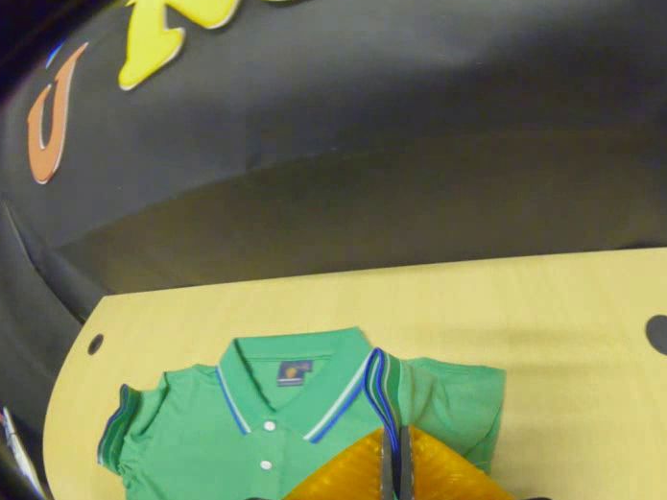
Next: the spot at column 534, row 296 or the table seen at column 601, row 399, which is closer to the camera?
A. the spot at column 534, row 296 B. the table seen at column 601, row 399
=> B
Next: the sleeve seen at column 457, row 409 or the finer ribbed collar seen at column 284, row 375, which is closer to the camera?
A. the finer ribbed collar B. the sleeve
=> B
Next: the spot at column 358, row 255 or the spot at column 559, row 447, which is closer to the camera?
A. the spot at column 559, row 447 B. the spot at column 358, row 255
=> A
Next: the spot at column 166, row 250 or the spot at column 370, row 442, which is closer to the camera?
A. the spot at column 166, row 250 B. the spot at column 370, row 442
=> B
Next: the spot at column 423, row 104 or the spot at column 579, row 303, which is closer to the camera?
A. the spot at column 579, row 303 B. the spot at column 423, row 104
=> B
